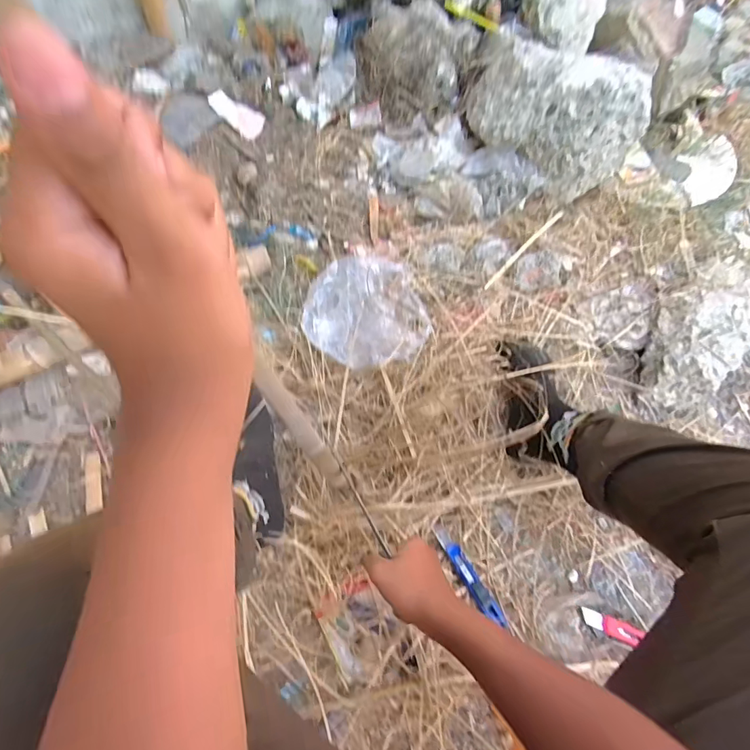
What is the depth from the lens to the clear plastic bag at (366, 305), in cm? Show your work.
Edges: (300, 323), (431, 323)
Actual size across the line of sight ≈ 22.6 cm
Apparent size = 431 − 300 = 131 px
Focal length ≈ 450 px
Distance from the camera = focal length × actual size ÷ apparent size = 450 × 22.6 ÷ 131 = 77.6 cm
